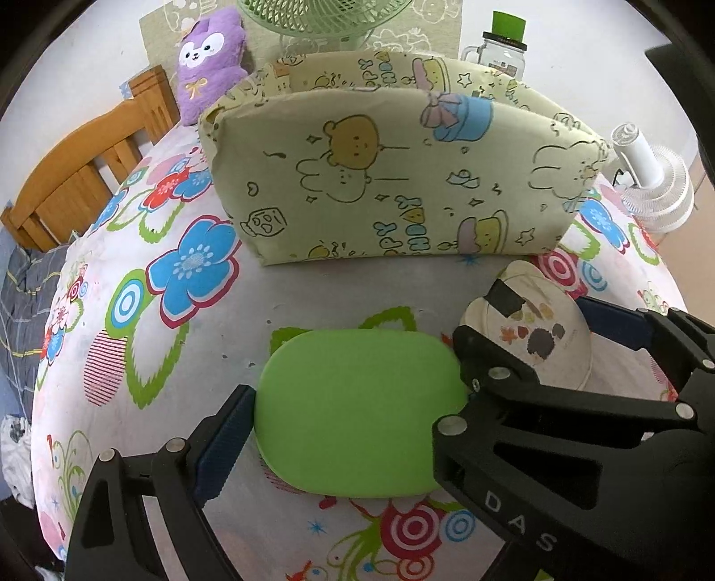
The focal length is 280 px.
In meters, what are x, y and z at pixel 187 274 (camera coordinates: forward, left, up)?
(0.161, 0.120, 0.026)

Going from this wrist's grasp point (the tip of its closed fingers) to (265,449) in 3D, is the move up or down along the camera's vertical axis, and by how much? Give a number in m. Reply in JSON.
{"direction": "down", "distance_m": 0.021}

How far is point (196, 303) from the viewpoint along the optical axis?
0.153 metres

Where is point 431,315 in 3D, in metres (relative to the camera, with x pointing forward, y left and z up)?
(0.145, -0.038, -0.001)

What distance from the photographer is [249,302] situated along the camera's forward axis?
0.151 m

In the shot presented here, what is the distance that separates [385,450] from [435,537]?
56 mm

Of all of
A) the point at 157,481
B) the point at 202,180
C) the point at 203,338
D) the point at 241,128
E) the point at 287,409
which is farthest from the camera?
the point at 202,180

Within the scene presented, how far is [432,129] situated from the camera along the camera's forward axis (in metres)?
0.084

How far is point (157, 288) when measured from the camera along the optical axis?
0.160 metres

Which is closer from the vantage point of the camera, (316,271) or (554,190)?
(554,190)

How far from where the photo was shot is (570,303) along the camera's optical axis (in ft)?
0.414

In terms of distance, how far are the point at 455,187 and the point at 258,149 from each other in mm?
86

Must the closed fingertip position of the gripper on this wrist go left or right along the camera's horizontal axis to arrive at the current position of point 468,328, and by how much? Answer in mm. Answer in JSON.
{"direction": "right", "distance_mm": 48}

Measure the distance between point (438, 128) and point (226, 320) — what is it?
0.474 feet

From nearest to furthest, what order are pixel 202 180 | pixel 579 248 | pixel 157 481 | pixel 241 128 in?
pixel 157 481
pixel 241 128
pixel 579 248
pixel 202 180

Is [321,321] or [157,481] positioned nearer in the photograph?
[157,481]

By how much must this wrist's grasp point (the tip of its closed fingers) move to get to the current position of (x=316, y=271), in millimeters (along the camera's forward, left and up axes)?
(30, 26, 59)

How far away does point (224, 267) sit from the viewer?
6.50 inches

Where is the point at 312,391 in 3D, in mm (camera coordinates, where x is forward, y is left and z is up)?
(108, 20, -32)

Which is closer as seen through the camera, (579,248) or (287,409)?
(287,409)

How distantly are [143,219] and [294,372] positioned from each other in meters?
0.244

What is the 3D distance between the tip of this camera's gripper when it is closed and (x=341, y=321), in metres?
0.035

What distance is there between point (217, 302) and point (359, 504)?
137mm

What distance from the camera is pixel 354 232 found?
137 millimetres

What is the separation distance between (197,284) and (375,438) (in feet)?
0.477

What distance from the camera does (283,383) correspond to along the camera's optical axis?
0.361 feet

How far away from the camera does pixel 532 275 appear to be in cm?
13.6
